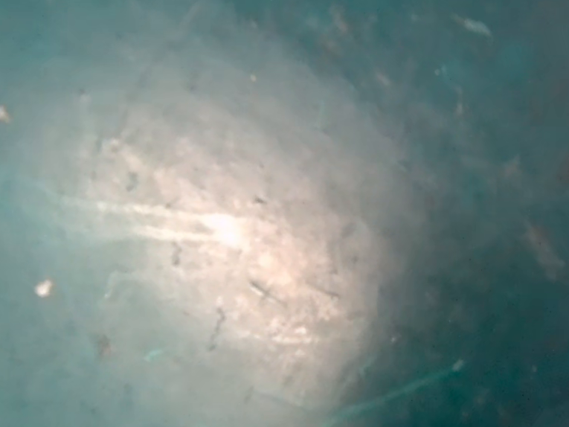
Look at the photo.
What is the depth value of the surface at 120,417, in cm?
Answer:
11.0 centimetres
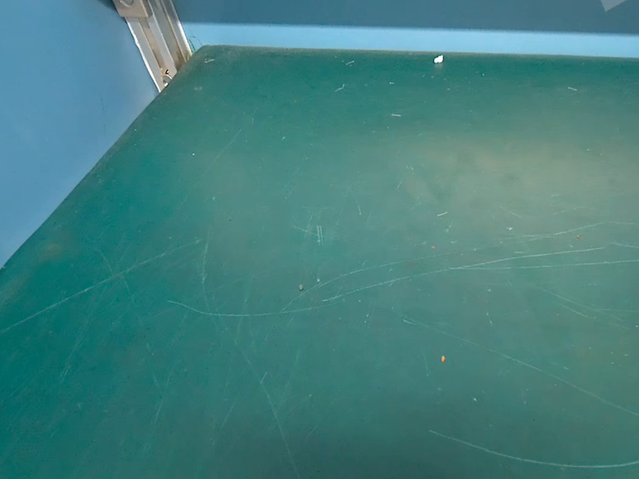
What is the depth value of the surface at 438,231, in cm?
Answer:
21.8 centimetres
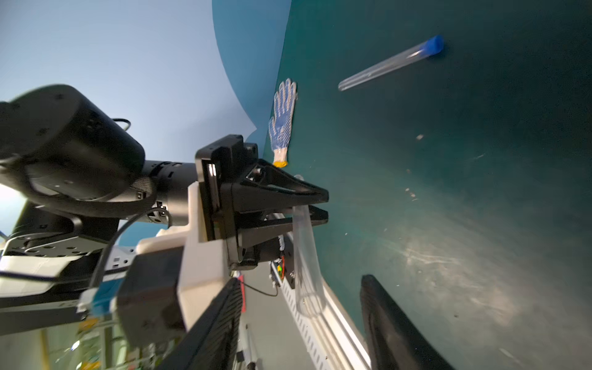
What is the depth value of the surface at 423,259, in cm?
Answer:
22.1 centimetres
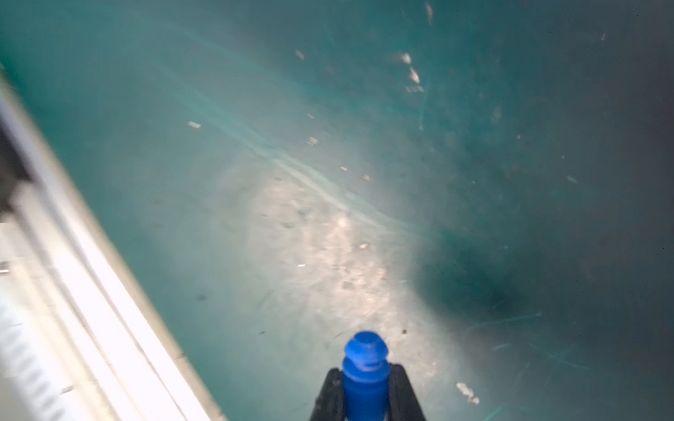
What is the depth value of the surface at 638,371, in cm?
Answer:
11.1 centimetres
